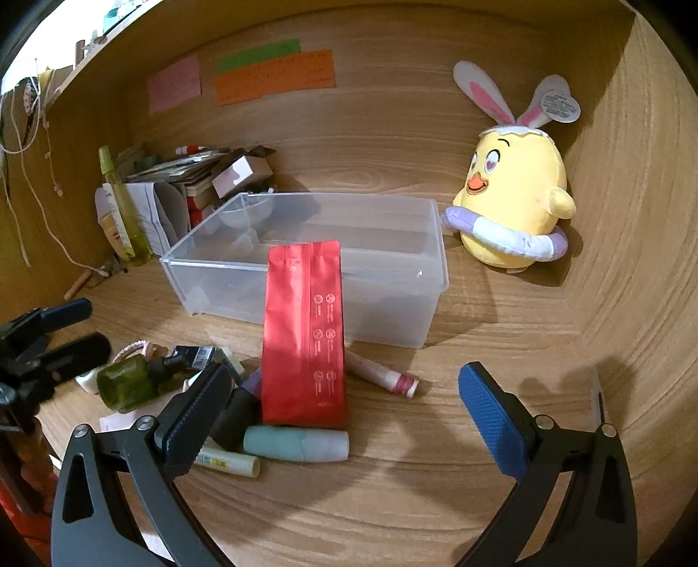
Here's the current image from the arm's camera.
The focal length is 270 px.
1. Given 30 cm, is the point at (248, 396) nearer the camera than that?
Yes
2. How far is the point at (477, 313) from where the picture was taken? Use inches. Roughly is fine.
Roughly 10 in from the viewpoint.
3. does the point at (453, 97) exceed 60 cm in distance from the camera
No
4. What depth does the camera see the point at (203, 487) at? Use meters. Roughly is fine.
It's roughly 0.13 m from the lens.
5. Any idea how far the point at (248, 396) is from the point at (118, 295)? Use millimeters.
Around 320 mm, point to point.
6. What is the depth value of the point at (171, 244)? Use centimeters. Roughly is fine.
The point at (171, 244) sits about 35 cm away.
